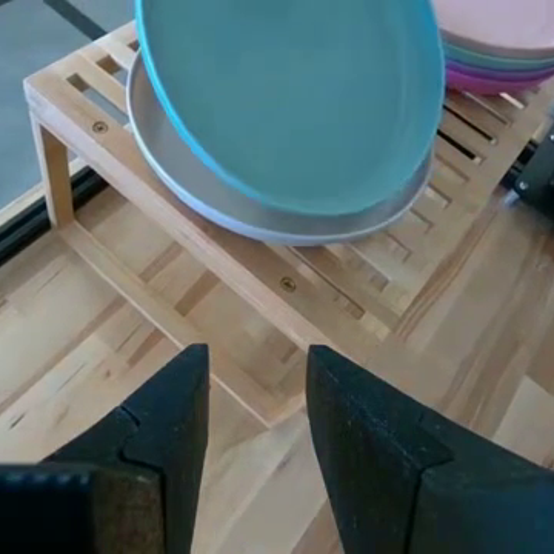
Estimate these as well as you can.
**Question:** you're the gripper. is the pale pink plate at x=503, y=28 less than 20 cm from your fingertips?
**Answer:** No

